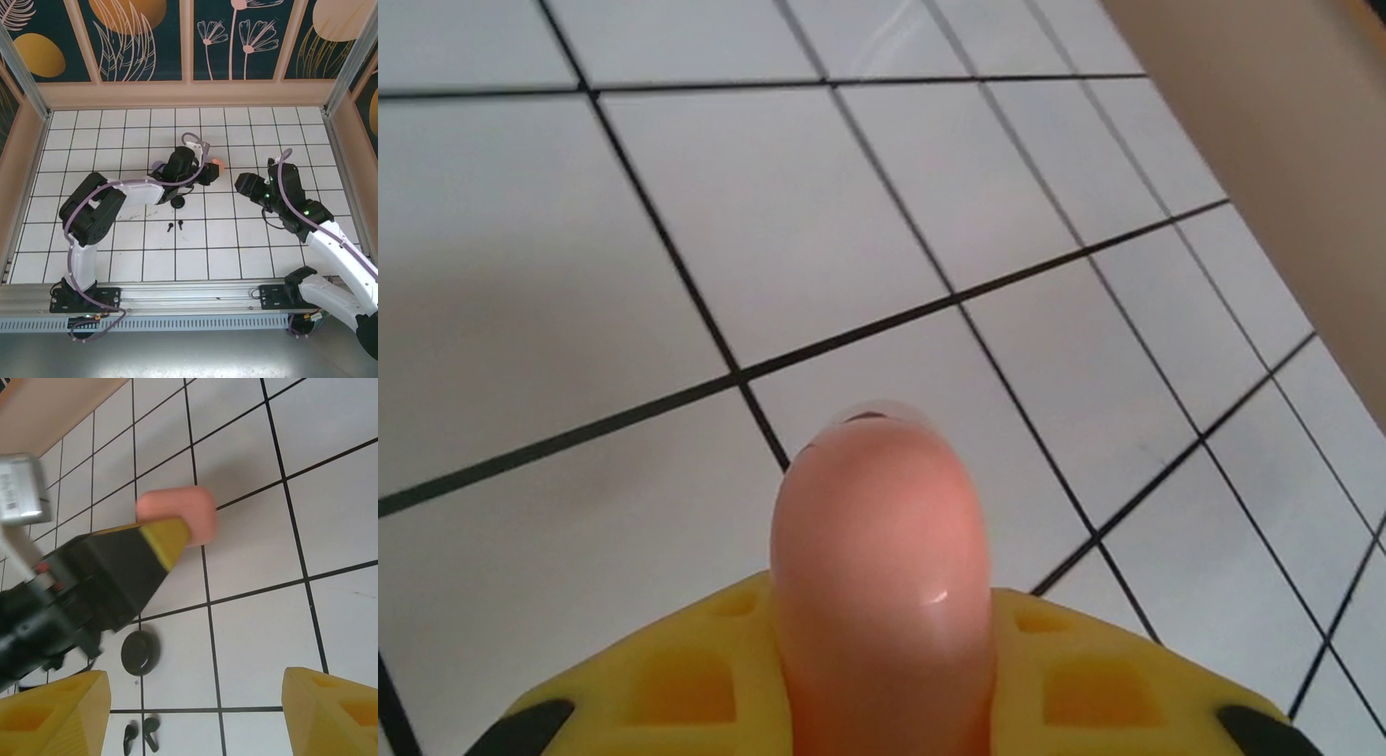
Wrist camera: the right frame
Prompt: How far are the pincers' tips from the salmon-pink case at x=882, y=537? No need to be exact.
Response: Roughly 3 cm.

